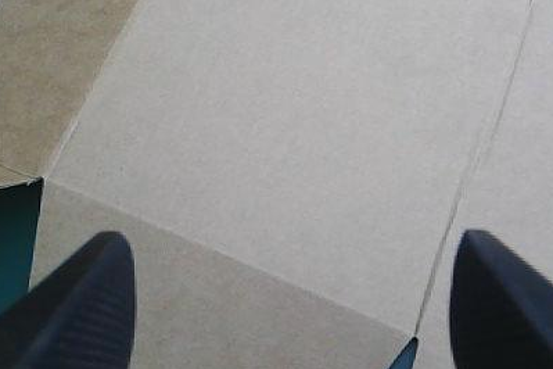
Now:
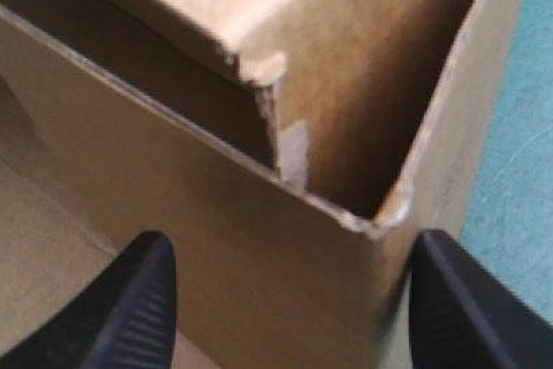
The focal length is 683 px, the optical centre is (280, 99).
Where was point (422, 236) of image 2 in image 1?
on the gripper
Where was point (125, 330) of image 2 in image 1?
on the gripper
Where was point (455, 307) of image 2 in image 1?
on the gripper
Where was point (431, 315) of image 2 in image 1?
on the gripper
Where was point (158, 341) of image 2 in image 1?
on the gripper
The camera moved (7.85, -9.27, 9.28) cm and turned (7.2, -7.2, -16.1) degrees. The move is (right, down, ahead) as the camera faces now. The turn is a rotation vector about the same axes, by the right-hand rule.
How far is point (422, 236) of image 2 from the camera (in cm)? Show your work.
Same point in image 1: it moves with the camera, so can't triangulate
Estimated depth ~ 11.5 cm
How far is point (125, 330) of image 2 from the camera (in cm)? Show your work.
Same point in image 1: it moves with the camera, so can't triangulate
Estimated depth ~ 9.0 cm
